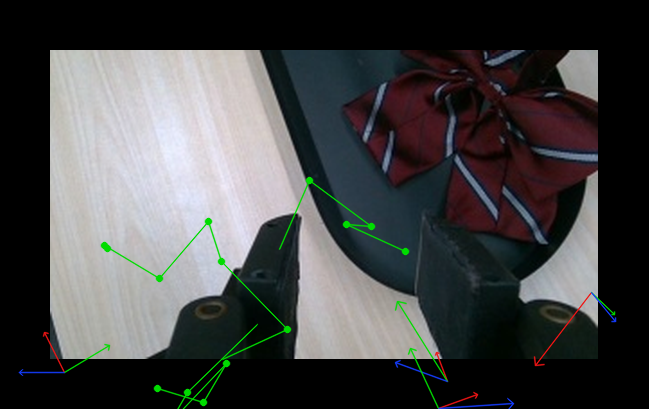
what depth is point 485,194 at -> Roughly 0.238 m.
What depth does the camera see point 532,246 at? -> I'd estimate 0.235 m.
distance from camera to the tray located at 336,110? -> The depth is 0.262 m.
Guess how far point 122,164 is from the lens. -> 0.270 m or so.
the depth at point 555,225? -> About 0.223 m.
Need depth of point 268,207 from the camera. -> Estimated at 0.259 m.
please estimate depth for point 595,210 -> It's about 0.243 m away.
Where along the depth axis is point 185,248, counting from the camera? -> 0.258 m from the camera.
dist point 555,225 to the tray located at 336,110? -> Best guess: 0.150 m.
